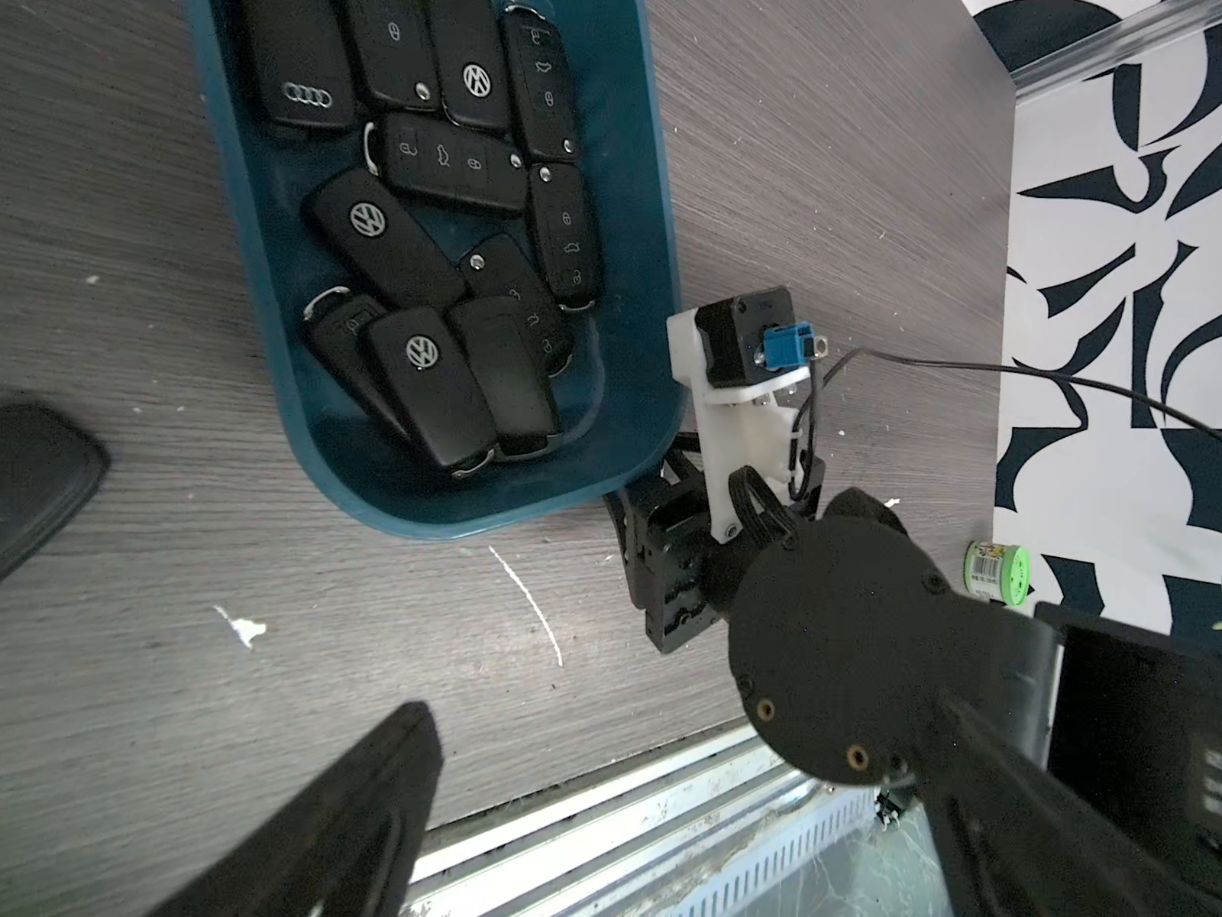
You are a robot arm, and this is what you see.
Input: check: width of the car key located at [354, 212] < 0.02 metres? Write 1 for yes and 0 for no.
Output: 0
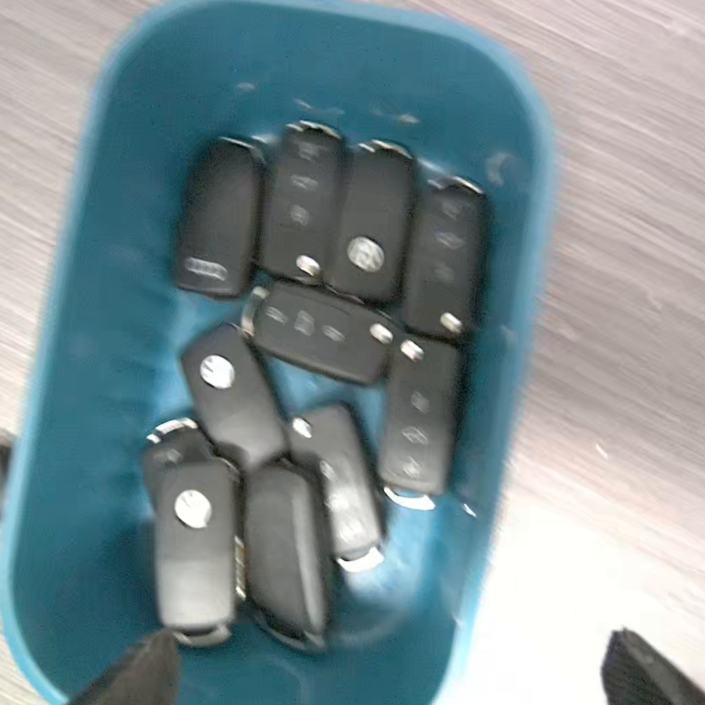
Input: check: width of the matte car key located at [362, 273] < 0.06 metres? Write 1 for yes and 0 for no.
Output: 1
